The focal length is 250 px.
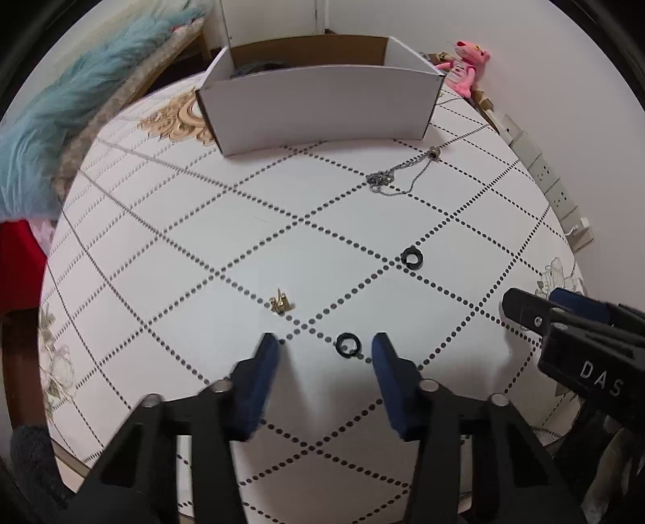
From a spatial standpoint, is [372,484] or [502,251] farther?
[502,251]

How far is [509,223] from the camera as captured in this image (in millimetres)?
157

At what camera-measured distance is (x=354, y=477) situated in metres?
0.098

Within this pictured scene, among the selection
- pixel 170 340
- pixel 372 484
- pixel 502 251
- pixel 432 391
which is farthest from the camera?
pixel 502 251

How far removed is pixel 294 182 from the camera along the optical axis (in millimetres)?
168

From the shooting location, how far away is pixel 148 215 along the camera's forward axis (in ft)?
0.530

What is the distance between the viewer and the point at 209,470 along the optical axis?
0.136 ft

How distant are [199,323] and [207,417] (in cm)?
8.1

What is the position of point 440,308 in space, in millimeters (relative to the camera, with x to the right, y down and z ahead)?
(68, 20, 133)

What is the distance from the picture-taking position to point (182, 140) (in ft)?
0.647

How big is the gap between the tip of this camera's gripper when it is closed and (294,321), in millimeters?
18

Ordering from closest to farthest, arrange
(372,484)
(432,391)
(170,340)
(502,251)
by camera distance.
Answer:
(432,391)
(372,484)
(170,340)
(502,251)

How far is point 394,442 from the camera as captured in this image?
106 millimetres

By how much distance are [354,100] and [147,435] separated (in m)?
0.215

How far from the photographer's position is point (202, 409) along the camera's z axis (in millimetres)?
64

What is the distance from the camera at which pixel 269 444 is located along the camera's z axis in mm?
106

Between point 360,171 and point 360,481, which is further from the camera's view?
point 360,171

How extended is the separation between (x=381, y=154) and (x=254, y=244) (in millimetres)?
123

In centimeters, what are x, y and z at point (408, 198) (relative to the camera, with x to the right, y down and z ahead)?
(6.0, -5.3, 16.2)

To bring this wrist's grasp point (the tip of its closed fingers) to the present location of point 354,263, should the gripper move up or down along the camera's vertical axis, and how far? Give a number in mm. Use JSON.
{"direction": "up", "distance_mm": 41}

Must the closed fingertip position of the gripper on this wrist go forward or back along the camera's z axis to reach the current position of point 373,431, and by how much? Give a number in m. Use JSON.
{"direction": "back", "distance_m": 0.022}

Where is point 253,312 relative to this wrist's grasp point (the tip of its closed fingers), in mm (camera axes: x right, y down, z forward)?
(-39, -14, 3)

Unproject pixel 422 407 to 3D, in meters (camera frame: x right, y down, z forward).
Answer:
(0.033, 0.045, 0.070)

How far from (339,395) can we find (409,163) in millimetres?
174

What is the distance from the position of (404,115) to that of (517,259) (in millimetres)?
143

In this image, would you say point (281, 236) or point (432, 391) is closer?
point (432, 391)

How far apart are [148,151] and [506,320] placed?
35.9 centimetres
